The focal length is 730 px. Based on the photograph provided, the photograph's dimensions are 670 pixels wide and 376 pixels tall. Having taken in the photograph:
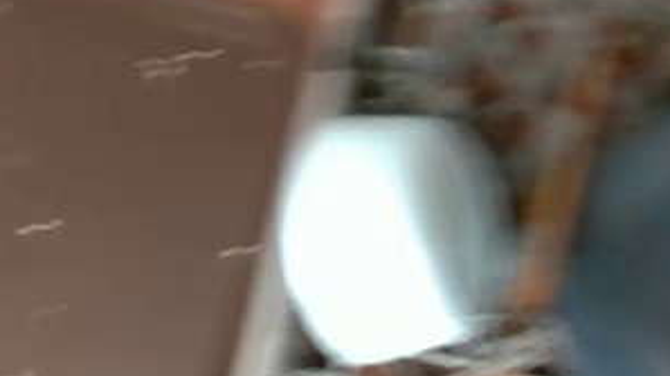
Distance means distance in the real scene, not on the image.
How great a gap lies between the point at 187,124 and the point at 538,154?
0.663 ft

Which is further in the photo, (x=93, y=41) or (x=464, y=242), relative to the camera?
(x=93, y=41)

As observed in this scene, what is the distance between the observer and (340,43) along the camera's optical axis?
0.360m

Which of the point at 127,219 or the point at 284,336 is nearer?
the point at 284,336

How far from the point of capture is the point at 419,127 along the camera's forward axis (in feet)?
1.055

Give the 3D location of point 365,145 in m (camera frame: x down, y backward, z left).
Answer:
(-0.017, -0.313, -0.011)

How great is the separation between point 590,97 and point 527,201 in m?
0.074

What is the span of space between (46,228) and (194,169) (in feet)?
0.313

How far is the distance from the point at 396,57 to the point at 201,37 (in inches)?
4.75

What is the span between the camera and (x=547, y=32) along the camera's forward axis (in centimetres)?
45.4

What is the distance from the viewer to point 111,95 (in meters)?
0.444

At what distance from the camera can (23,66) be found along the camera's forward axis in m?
0.448

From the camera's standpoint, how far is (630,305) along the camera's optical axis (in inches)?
12.55

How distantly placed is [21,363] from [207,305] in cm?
11.3

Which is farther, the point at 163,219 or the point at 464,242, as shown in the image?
the point at 163,219

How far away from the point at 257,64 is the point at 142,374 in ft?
0.652

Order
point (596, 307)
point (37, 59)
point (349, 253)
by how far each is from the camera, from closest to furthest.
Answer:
point (349, 253) → point (596, 307) → point (37, 59)

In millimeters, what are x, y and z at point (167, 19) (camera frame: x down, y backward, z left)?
(-107, -461, 107)

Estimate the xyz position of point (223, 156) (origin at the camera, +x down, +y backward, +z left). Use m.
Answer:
(-0.019, -0.434, 0.067)

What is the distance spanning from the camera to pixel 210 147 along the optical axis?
1.429 feet

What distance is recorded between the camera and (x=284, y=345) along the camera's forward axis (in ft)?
1.135

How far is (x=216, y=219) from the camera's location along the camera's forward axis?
422mm

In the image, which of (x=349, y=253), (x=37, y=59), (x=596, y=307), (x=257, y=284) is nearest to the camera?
(x=349, y=253)
